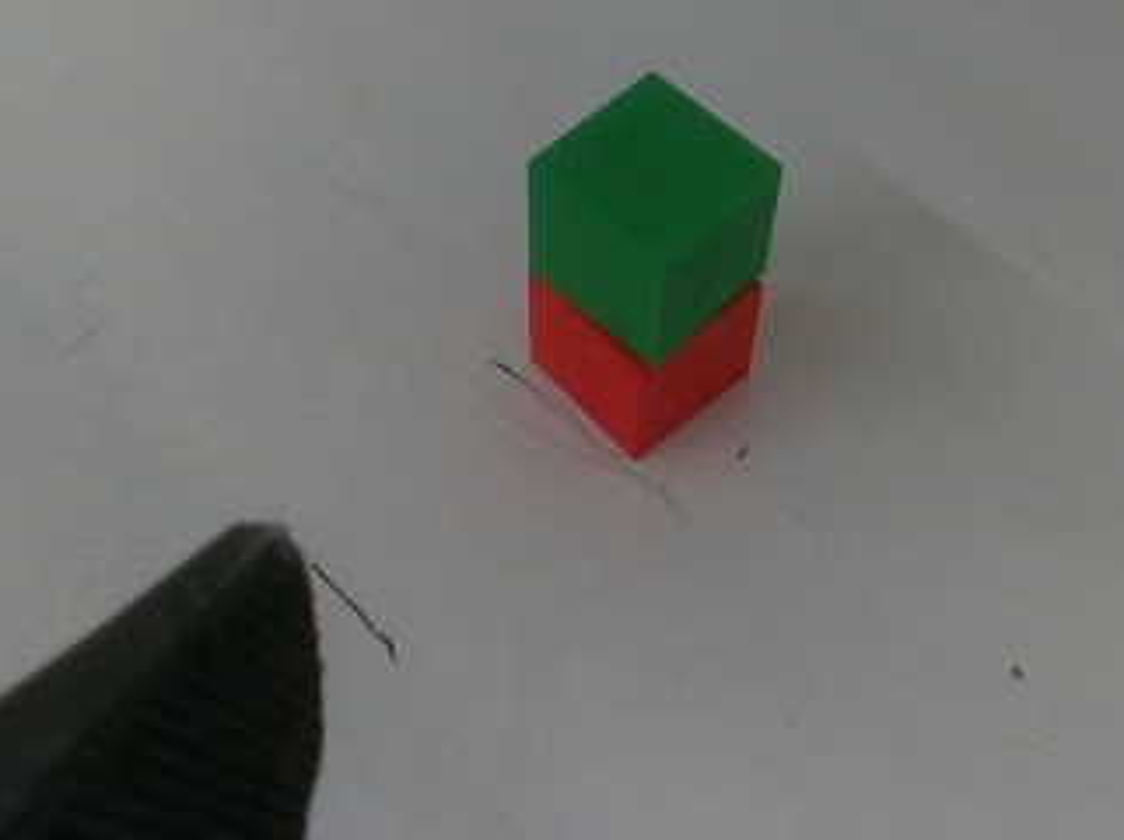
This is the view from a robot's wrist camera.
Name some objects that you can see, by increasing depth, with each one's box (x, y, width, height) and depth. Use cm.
- green cube: [529, 74, 252, 290]; 41.9 cm
- red cube: [529, 273, 234, 185]; 46.1 cm

